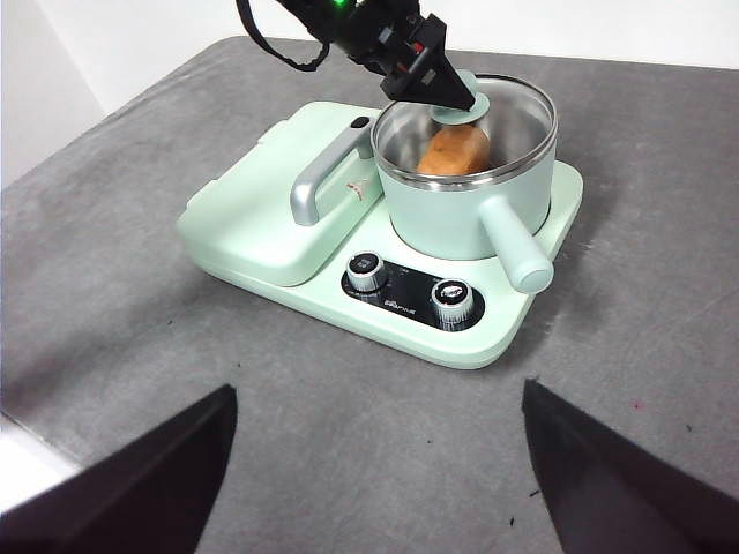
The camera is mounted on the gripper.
For the orange-brown potato located at (456, 150) to line up with the gripper, a person would need to move it in this view to the left.
Horizontally, the gripper falls on this side of the steamer located at (463, 219) in the photo: left
Gripper direction (vertical, image) to get away from the orange-brown potato located at (456, 150): down.
